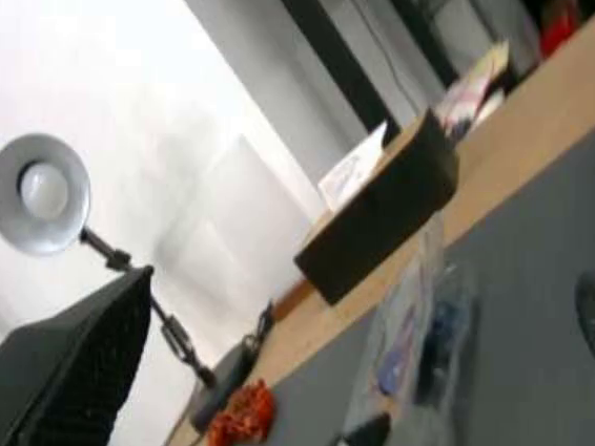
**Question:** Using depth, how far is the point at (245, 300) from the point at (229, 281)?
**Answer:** 1.6 inches.

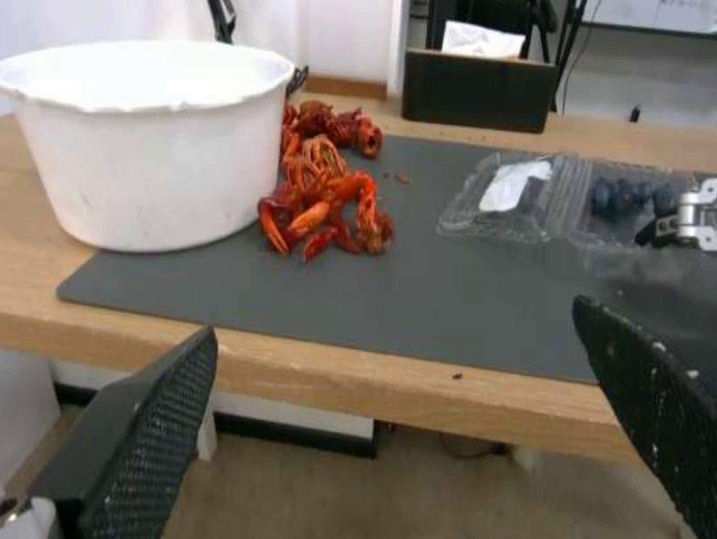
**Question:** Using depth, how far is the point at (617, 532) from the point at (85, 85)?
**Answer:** 51.3 inches.

